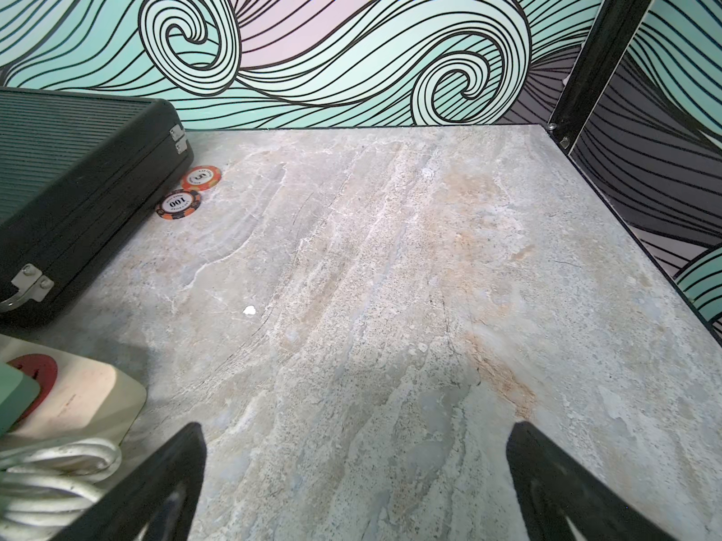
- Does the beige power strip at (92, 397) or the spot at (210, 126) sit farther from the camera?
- The spot at (210, 126).
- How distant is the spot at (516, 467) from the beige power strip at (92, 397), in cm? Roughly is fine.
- Around 19 cm.
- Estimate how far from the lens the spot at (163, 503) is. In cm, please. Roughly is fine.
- Around 8 cm.
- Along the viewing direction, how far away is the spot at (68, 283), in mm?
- Around 206 mm.
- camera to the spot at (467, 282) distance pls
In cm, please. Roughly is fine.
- Around 25 cm.
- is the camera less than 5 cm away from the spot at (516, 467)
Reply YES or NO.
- NO.
